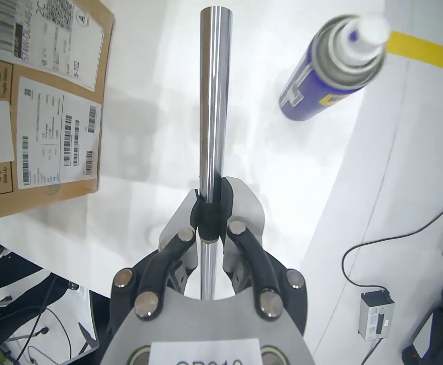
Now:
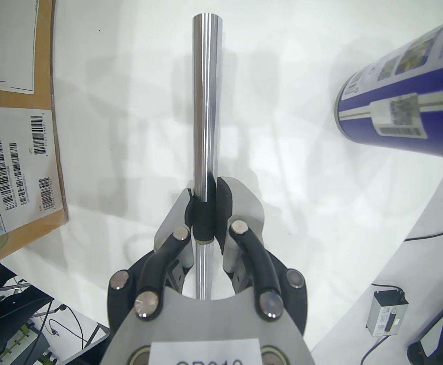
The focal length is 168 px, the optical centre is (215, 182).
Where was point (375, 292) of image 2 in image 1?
[362, 294]
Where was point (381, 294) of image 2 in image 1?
[368, 295]
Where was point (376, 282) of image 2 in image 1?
[361, 283]
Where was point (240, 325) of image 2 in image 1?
on the gripper
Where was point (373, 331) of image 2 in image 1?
[365, 335]
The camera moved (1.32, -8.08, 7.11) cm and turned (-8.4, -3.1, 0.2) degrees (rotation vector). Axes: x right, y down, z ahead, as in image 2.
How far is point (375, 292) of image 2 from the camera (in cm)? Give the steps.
In image 1: (362, 294)
Lens distortion: too large to triangulate
Depth by eye: about 70.0 cm
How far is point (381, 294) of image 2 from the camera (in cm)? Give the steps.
In image 1: (368, 295)
Lens distortion: too large to triangulate
Depth by eye: about 67.9 cm
